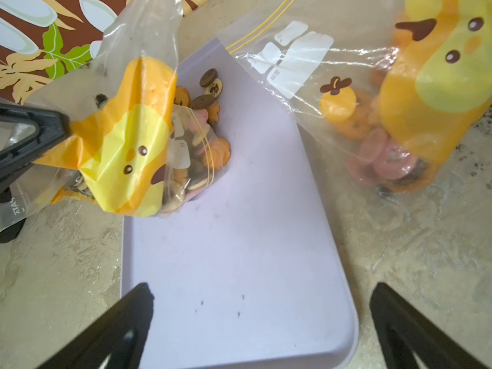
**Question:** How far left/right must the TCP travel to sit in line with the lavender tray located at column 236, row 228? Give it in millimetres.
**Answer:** Left 27 millimeters.

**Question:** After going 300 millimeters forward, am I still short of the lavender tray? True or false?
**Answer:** False.

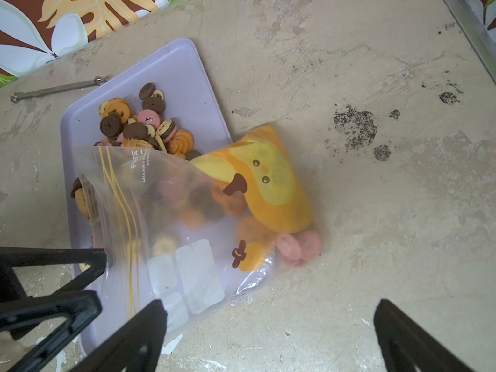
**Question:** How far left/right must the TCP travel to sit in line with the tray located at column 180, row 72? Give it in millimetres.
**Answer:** Left 146 millimeters.

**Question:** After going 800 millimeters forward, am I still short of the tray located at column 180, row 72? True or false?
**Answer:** False.

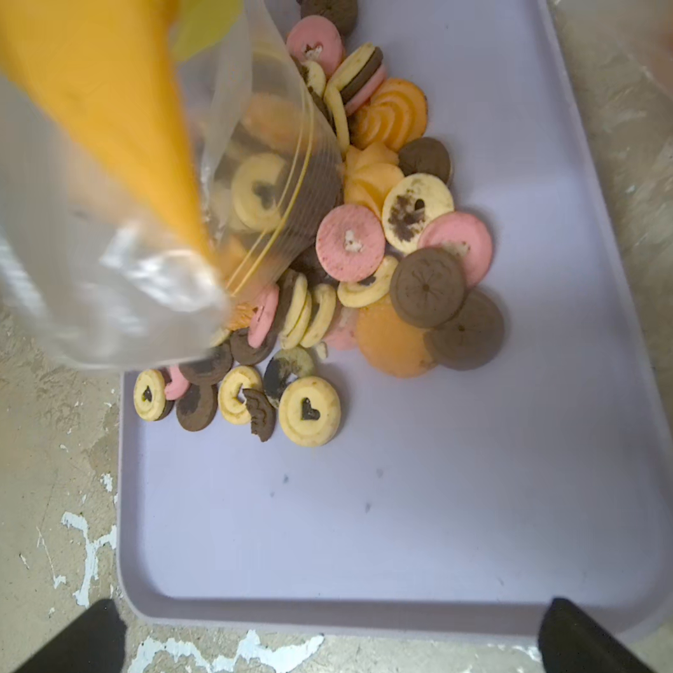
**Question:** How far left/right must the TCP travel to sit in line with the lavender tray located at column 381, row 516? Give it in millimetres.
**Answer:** Right 21 millimeters.

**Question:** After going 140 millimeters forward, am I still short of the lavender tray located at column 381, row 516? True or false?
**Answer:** False.

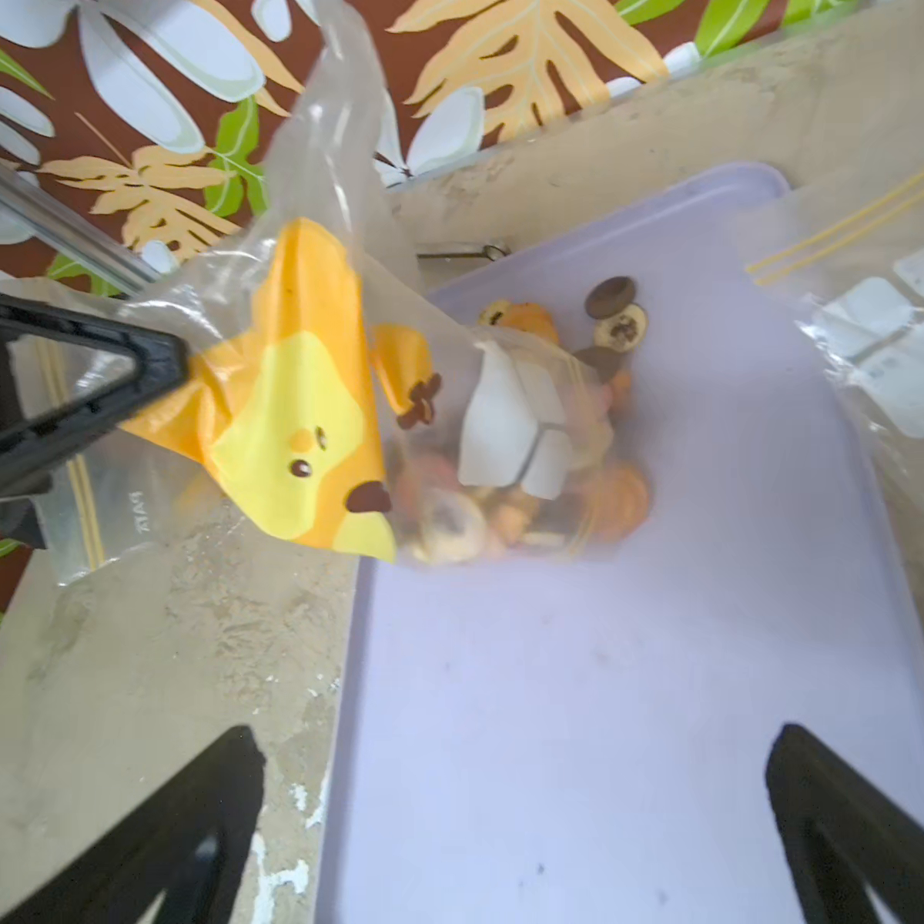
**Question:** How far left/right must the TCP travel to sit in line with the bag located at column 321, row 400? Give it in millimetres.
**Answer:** Left 60 millimeters.

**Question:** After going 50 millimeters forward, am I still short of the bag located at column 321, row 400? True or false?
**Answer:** True.

